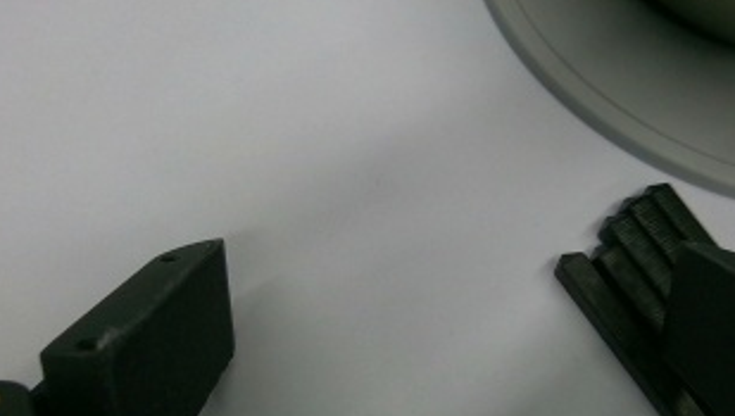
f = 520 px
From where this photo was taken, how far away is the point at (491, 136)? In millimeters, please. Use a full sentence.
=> In camera coordinates, the point at (491, 136) has a depth of 119 mm.
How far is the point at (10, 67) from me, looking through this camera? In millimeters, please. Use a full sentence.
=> The estimated depth of the point at (10, 67) from the camera is 128 mm.
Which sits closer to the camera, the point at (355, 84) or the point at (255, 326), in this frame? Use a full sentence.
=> Between the point at (355, 84) and the point at (255, 326), the lens is nearest to the point at (255, 326).
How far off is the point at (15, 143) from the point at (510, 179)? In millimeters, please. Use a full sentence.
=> distance from the point at (510, 179) to the point at (15, 143) is roughly 110 mm
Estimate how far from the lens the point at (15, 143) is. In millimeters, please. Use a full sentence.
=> Looking through the camera, the point at (15, 143) is about 120 mm away.
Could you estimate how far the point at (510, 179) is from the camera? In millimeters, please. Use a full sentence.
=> The depth of the point at (510, 179) is 115 mm.
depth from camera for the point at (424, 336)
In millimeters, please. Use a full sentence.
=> The range from the camera to the point at (424, 336) is 102 mm.
